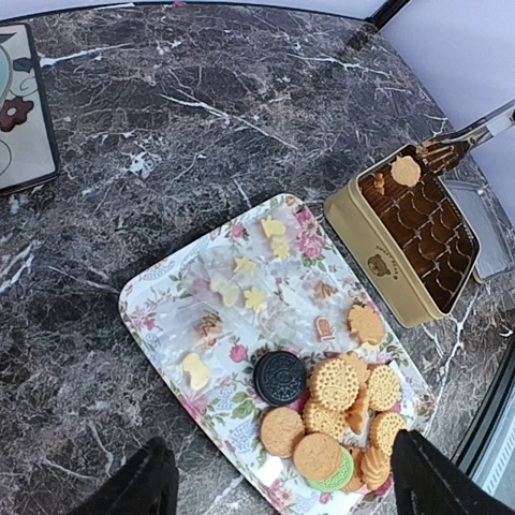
With the cookie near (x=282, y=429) as the fixed target, is the gold tin near (x=349, y=214) moved down or up in the image? -> down
which direction does the gold tin near (x=349, y=214) need to go to line up with the gripper, right or left as seen in the picture? -> left
Which direction, right or left, would a robot push the flowered tray near (x=165, y=300) to get it to the cookie? -> right
